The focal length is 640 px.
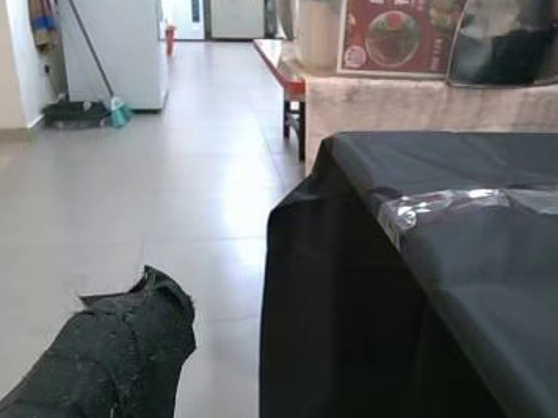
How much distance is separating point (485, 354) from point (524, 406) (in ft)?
0.125

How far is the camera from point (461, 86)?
36.97 inches

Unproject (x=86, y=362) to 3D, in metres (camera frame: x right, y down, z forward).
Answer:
(-0.021, 0.017, 0.075)

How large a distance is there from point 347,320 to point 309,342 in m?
0.061

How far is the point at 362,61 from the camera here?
37.30 inches

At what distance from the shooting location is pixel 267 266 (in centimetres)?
73.2

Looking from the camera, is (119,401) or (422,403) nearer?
(119,401)

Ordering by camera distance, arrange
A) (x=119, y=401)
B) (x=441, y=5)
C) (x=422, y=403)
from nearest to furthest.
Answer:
(x=119, y=401), (x=422, y=403), (x=441, y=5)

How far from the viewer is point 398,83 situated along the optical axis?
0.939 metres

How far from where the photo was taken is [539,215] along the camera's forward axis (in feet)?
1.352

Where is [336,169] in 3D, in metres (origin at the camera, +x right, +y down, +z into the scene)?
(0.055, -0.037, 0.609)

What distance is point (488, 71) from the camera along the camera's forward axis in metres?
0.936

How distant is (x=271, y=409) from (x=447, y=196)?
479 mm

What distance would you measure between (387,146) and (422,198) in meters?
0.152

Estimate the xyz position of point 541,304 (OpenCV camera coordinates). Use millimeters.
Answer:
(129, 47, 303)

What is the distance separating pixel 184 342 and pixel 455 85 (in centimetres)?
90.2

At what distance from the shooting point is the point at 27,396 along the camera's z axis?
2.76 inches

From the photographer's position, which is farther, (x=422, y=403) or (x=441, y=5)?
(x=441, y=5)

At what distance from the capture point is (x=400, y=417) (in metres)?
0.787

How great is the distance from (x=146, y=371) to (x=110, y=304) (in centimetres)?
1.1

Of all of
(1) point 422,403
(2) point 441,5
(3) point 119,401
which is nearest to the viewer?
(3) point 119,401

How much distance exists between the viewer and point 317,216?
0.654 m

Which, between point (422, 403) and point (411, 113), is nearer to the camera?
point (422, 403)
